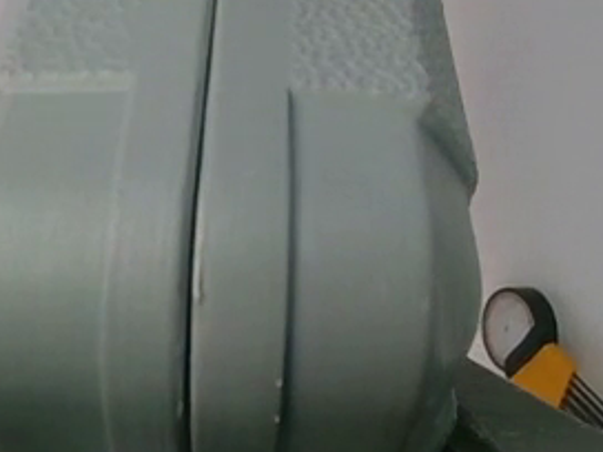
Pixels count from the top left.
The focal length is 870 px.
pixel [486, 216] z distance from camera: 46.7 cm
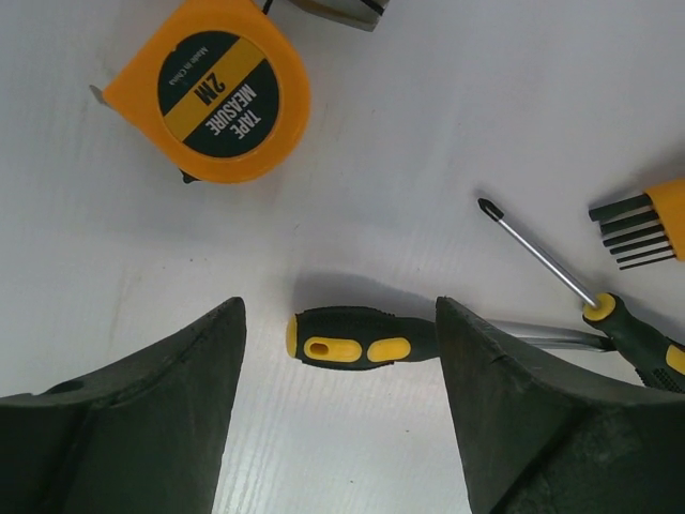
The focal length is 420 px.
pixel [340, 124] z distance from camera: 16.4 cm
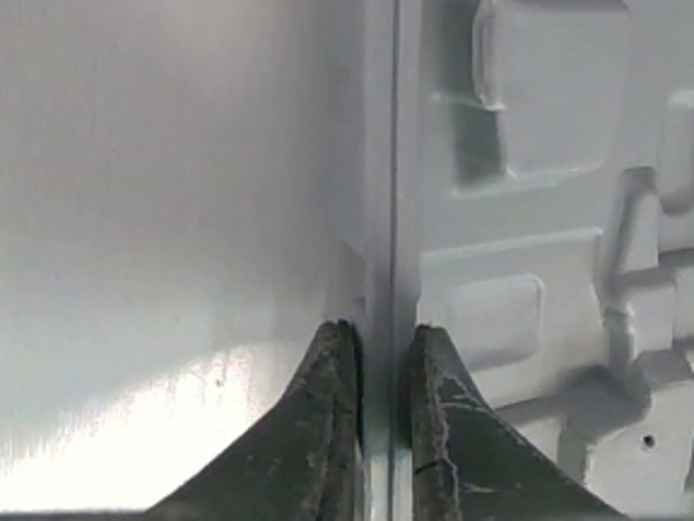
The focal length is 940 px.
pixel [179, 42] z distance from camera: 13.7 cm
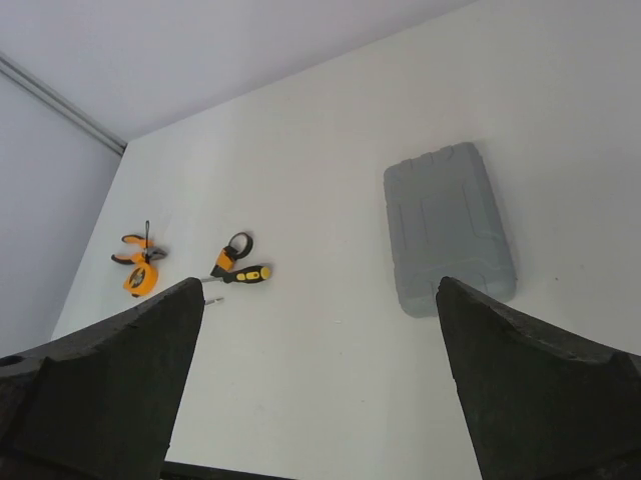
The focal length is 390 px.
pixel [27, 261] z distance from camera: 82.6 cm
